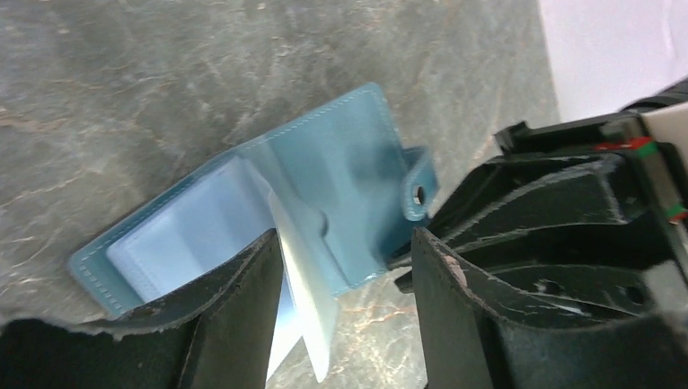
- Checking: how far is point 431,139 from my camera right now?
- From where the picture was taken, point 431,139 is about 13 inches away.
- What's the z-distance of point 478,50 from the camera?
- The camera's distance to point 478,50 comes out to 15 inches.
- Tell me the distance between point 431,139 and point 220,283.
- Measured point to point, point 431,139 and point 220,283 are 10 inches apart.
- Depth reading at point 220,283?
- Relative to the camera, point 220,283 sits at a depth of 4 inches.
